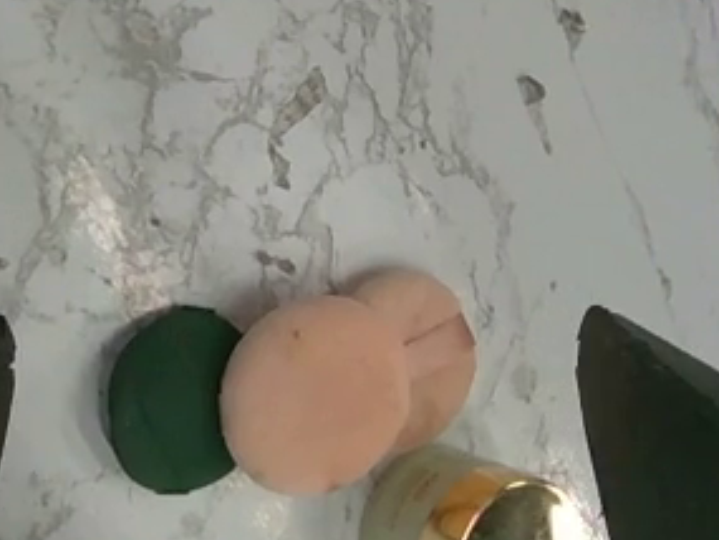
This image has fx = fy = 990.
A hand reaching in from which edge of the photo is less likely to knock the green disc, left or right? Format: JSON -> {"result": "right"}
Tallying items from right to left across the image, does the green disc get tallied before the peach discs? Format: JSON -> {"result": "no"}
